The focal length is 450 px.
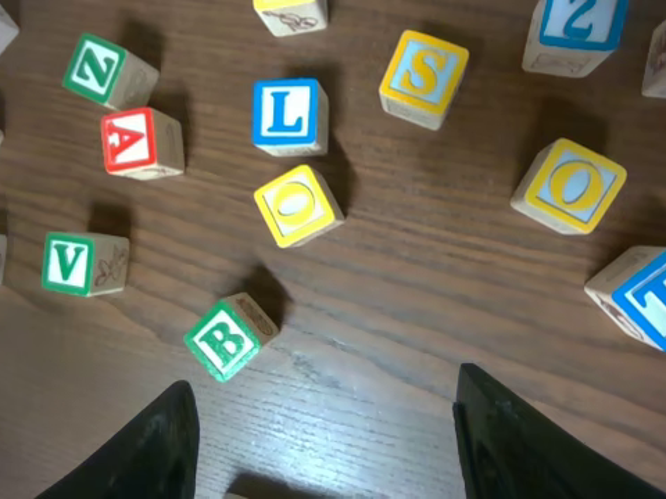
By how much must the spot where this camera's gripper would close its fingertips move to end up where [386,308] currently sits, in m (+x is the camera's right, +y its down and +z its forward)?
(0.031, -0.005, 0.135)

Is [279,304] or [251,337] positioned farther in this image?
[279,304]

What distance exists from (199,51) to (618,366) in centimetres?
26.5

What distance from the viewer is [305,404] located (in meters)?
0.238

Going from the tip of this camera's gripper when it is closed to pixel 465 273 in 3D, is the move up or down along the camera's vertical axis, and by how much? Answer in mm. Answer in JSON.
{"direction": "up", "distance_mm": 23}

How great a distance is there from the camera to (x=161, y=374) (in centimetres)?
25.3

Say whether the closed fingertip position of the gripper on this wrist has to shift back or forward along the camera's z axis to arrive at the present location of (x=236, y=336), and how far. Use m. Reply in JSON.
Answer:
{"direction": "forward", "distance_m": 0.117}

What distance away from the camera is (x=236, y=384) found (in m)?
0.245

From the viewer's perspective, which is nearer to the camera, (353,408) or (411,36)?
(411,36)

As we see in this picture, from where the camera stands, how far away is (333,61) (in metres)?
0.232

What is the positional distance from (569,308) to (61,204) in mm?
283

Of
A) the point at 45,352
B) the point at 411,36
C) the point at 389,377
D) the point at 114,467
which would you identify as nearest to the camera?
the point at 114,467

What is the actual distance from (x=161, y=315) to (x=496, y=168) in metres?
0.194

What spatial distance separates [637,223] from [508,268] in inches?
2.32

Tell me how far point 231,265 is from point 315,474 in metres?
0.120

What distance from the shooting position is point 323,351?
0.236 meters

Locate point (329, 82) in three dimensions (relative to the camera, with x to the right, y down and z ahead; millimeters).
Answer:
(-2, -86, 232)

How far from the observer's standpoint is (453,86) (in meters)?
0.193

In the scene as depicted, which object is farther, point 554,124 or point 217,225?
point 217,225

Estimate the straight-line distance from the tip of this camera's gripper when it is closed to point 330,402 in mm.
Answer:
148

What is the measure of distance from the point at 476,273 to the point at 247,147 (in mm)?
135

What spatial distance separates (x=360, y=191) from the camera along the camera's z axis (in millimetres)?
231

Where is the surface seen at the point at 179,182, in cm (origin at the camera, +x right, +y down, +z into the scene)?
(-8.6, -3.8, 24.8)

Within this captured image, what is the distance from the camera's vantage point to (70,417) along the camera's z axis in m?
0.264

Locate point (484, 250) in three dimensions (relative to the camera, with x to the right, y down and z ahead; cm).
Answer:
(7.3, 0.0, 22.1)

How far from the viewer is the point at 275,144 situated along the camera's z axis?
0.679 feet

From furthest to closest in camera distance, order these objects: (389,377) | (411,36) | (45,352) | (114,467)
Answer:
(45,352) > (389,377) > (411,36) > (114,467)
